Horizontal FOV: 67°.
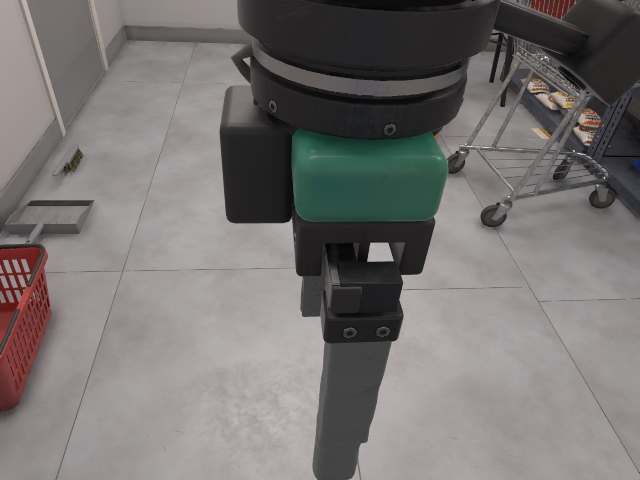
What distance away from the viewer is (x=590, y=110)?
253.6 cm

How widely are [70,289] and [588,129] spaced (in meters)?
2.463

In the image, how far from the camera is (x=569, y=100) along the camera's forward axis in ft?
8.630

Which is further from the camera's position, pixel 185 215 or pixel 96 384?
pixel 185 215

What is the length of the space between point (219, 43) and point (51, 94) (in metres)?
1.574

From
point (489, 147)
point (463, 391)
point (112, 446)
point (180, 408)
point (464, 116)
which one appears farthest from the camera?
point (464, 116)

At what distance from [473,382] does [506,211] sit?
0.795 meters

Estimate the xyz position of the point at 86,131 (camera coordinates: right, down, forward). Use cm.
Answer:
(-115.1, -53.5, 239.3)

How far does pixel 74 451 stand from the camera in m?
1.178

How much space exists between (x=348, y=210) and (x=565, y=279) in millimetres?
1868

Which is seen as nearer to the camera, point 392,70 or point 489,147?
point 392,70

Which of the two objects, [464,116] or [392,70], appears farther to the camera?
[464,116]

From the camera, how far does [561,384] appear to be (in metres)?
1.412

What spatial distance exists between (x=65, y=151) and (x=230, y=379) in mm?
1504

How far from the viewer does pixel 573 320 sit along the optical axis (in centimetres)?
161.1

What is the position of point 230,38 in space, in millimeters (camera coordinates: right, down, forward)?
(-643, -1449, 3488)

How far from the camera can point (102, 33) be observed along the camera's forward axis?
295.6 centimetres

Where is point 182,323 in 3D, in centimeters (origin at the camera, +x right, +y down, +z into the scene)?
(-42.6, 25.8, 150.2)

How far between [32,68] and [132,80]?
0.875m

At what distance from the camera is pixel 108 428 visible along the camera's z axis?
1227 millimetres

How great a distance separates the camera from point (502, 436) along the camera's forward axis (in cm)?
127.5

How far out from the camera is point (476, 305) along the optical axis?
64.45 inches

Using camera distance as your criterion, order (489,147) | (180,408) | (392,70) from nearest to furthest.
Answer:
(392,70) < (180,408) < (489,147)
